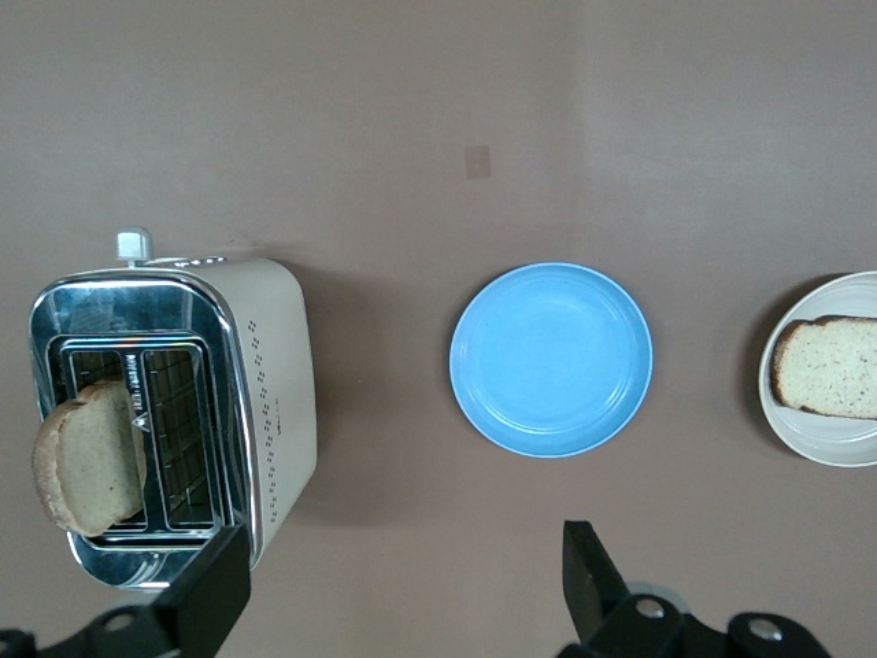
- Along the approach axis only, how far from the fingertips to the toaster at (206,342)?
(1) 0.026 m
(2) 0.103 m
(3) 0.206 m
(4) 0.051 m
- 3
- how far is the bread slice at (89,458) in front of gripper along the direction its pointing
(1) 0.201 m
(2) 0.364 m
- 1
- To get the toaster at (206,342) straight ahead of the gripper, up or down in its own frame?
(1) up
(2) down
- 1
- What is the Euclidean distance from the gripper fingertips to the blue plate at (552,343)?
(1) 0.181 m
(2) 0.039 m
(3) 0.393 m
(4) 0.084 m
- 3
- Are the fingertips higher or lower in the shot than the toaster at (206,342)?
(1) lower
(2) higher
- 1
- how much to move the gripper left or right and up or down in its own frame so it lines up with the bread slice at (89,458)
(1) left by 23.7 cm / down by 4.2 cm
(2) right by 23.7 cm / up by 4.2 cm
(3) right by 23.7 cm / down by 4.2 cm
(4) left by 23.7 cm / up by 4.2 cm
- 1
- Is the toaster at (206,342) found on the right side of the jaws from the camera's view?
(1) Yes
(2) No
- 2
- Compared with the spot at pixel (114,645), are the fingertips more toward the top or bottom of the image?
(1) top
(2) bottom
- 1
